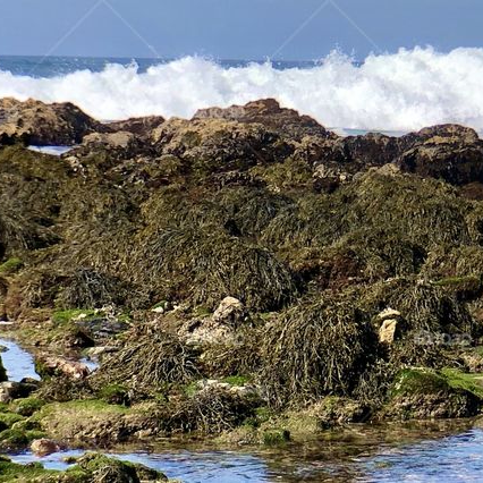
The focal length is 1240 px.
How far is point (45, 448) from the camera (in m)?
9.680
